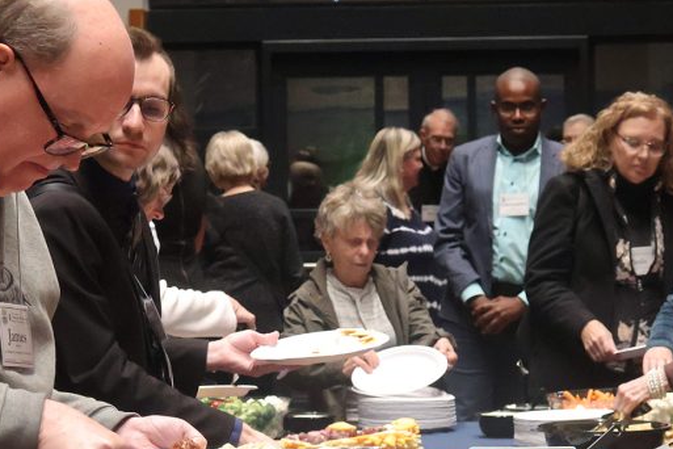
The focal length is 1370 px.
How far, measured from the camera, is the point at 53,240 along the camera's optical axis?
81.7 inches

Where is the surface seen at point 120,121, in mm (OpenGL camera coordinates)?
(-357, 170, -2248)

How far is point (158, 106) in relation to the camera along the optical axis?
229cm

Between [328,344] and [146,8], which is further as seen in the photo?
[146,8]

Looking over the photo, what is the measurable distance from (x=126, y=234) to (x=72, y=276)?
0.28 meters

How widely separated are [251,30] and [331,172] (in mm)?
939

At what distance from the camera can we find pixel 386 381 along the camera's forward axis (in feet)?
12.5

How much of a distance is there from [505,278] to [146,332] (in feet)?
9.83

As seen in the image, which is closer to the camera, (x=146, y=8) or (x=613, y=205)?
(x=613, y=205)

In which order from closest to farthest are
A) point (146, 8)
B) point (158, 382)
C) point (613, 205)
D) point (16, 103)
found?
point (16, 103) < point (158, 382) < point (613, 205) < point (146, 8)

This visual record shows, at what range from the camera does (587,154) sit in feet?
14.5

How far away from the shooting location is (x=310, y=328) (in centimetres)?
427

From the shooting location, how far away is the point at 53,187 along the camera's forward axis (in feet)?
7.01

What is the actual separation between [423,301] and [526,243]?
0.73 metres

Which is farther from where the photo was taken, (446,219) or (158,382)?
(446,219)

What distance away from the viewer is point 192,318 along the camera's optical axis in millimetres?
3091

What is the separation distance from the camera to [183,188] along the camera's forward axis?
4.40m

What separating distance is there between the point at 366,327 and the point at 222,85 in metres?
3.85

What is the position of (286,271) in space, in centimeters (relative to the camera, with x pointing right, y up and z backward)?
(-19, -17, -510)

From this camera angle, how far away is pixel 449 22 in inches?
308

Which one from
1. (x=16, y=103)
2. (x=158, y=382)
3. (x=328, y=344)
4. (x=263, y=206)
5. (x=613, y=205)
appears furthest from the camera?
(x=263, y=206)

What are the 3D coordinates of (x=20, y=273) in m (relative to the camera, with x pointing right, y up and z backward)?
(-0.37, -0.06, -1.58)

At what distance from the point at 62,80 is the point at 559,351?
306 cm
